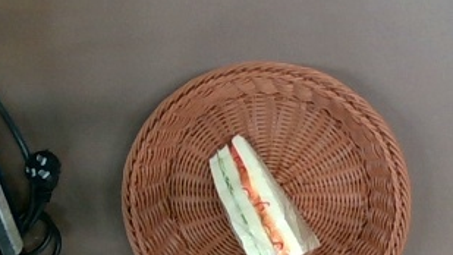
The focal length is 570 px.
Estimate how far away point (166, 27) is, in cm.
60.4
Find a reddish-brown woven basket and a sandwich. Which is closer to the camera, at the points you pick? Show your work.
Reddish-brown woven basket: at (327, 147), depth ≈ 60.5 cm
Sandwich: at (271, 233), depth ≈ 52.9 cm
Compare the depths: 52.9 < 60.5
Answer: sandwich
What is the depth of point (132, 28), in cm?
60.6
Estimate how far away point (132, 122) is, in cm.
62.4
